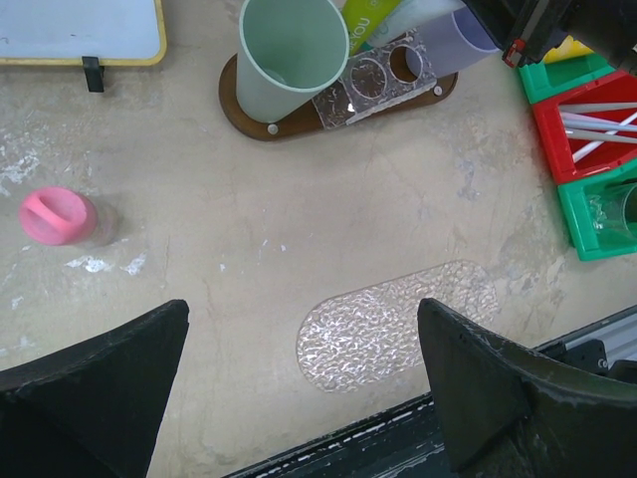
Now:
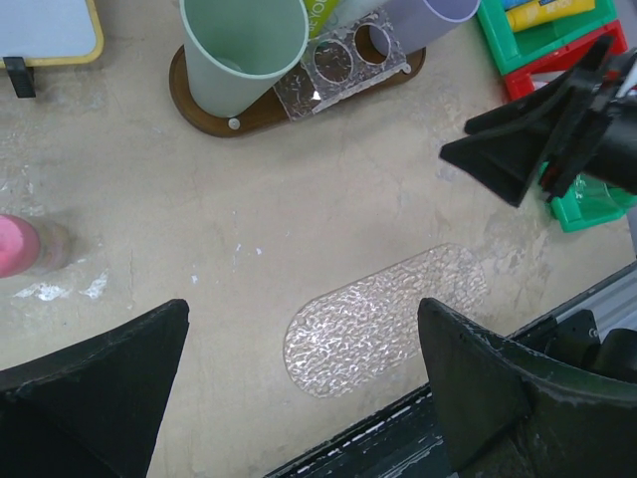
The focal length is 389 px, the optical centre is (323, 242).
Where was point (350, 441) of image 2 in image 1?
[351, 437]
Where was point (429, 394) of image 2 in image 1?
[431, 403]
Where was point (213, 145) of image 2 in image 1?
[251, 147]
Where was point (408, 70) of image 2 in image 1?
[439, 92]
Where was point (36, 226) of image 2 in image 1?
[95, 204]
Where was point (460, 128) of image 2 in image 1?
[485, 151]
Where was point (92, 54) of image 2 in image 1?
[155, 58]
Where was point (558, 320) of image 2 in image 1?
[568, 346]
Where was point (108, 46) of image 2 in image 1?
[169, 52]
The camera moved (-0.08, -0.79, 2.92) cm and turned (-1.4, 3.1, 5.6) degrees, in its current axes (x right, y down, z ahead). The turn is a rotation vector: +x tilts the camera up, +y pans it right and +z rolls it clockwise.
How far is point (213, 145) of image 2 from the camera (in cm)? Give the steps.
Same point in image 1: (251, 147)
Lens distortion: small
Corrected for the turn = (251, 147) rotated by (1.4, -3.1, -5.6) degrees = (219, 144)
Parallax in x = 219 − 213 = 6 px, too small to triangulate
Depth by eye ≈ 39.9 cm
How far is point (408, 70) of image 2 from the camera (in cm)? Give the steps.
Same point in image 1: (439, 92)
Lens distortion: small
Corrected for the turn = (439, 92) rotated by (1.4, -3.1, -5.6) degrees = (402, 74)
Parallax in x = 402 − 408 = -6 px, too small to triangulate
Depth by eye ≈ 46.0 cm
